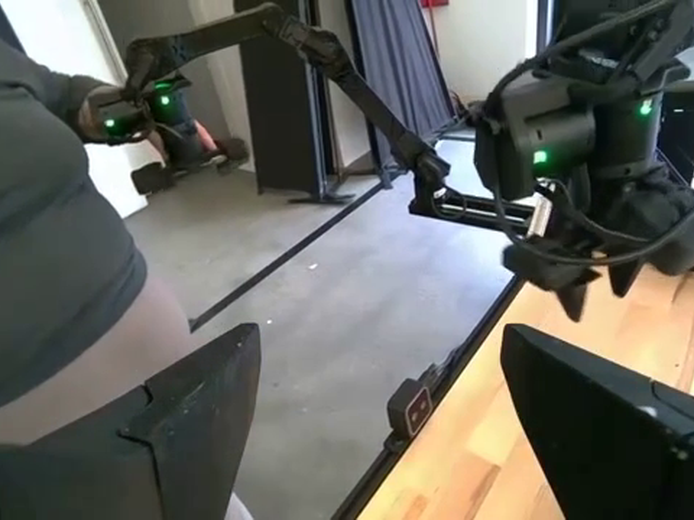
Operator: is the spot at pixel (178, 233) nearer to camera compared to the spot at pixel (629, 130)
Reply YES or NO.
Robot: NO.
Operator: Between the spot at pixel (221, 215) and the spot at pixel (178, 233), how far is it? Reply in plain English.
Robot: Taking depth into account, the spot at pixel (178, 233) and the spot at pixel (221, 215) are 0.30 m apart.
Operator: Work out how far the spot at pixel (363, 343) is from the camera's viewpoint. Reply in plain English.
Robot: The range from the camera to the spot at pixel (363, 343) is 1.87 m.
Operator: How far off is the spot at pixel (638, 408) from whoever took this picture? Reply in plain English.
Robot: Relative to the camera, the spot at pixel (638, 408) sits at a depth of 0.07 m.
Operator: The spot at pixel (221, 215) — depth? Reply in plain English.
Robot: By my estimate, the spot at pixel (221, 215) is 3.09 m from the camera.
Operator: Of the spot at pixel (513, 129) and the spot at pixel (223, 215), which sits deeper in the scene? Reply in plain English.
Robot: Of the two, the spot at pixel (513, 129) and the spot at pixel (223, 215), the farther is the spot at pixel (223, 215).
